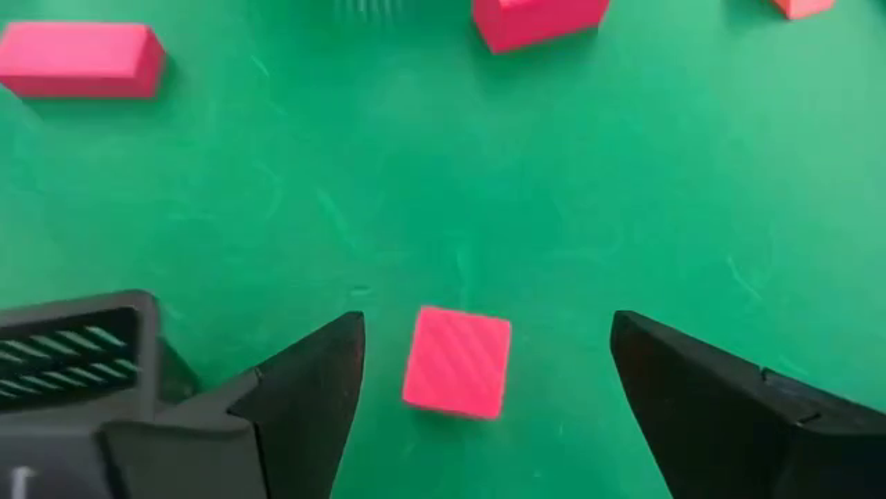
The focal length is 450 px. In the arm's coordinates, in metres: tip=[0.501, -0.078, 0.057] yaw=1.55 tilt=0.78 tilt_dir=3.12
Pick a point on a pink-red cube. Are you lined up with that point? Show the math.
Pink-red cube: pixel (460, 362)
Going straight down, the gripper lands at: (484, 347)
Error right in the picture ~ -0.007 m
Error up in the picture ~ -0.004 m
Picture right, in the arm's axes = (cos(yaw), sin(yaw)) = (cos(1.55), sin(1.55)) = (0.021, 1.000)
Picture up, in the arm's axes = (-sin(yaw), cos(yaw)) = (-1.000, 0.021)
Move = error right * picture right + error up * picture up = -0.007 * (0.021, 1.000) + (-0.004) * (-1.000, 0.021) = (0.004, -0.007) m
Goal = tip + move = (0.501, -0.078) + (0.004, -0.007) = (0.505, -0.085) m
Length of the move = sqrt(0.004**2 + (-0.007)**2) = 0.008 m
Lined up (within 0.02 m)? 0.008 < 0.02, so yes
